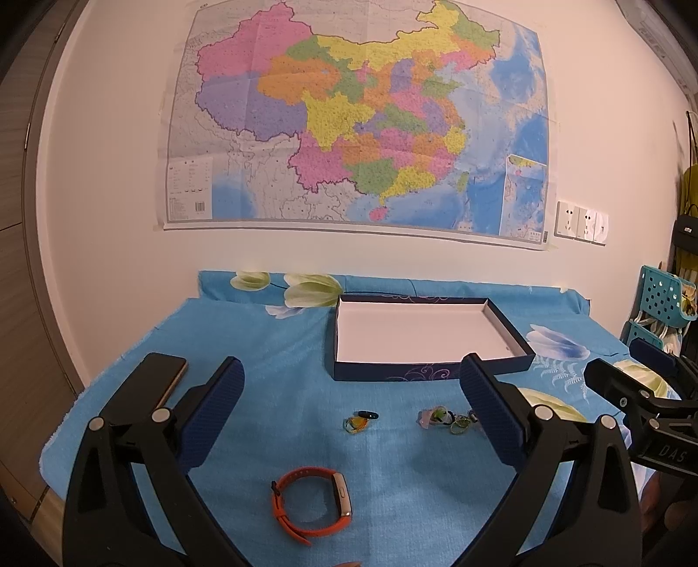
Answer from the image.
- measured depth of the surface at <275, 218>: 52.8 cm
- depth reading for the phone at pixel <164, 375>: 26.9 cm
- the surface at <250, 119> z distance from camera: 45.6 cm
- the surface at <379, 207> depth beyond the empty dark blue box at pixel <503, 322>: 9.5 cm
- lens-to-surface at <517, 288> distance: 55.9 cm
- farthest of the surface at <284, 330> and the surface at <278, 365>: the surface at <284, 330>
